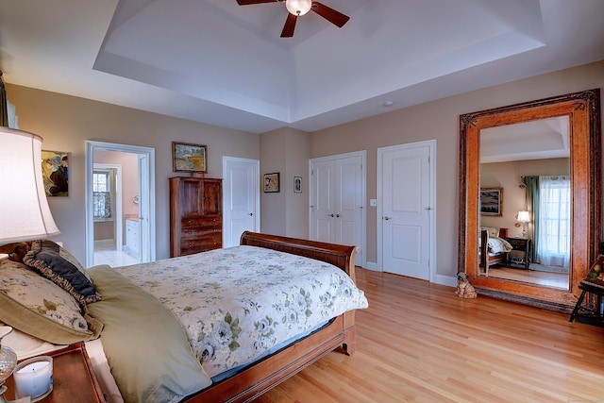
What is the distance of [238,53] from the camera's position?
3598 mm

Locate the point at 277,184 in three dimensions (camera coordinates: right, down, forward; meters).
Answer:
(-0.47, -0.33, 5.38)

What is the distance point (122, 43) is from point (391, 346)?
157 inches

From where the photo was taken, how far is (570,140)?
2893 millimetres

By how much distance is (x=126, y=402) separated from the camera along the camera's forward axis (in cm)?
101

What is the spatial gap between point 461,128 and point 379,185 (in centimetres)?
141

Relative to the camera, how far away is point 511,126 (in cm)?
328

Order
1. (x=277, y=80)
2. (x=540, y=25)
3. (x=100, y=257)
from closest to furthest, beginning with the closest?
(x=540, y=25)
(x=277, y=80)
(x=100, y=257)

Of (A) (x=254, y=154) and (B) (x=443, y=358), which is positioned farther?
(A) (x=254, y=154)

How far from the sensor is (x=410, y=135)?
13.8 ft

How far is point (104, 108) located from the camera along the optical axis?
3934 millimetres

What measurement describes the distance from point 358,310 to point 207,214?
2.88 meters

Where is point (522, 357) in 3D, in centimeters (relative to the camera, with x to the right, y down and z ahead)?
(166, 117, 209)

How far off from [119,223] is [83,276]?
20.2 feet

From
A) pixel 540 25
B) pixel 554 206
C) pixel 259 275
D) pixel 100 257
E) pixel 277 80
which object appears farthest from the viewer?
pixel 100 257

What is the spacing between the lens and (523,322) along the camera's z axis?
2.69m

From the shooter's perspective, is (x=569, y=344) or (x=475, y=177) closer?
(x=569, y=344)

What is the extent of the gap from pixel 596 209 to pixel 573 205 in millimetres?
171

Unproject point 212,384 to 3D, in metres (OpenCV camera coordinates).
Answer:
(-0.43, 0.89, 1.34)

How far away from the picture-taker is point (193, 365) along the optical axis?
45.1 inches

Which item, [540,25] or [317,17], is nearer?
[540,25]

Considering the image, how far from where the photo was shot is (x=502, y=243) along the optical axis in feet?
11.0

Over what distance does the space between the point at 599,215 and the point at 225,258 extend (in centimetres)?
366
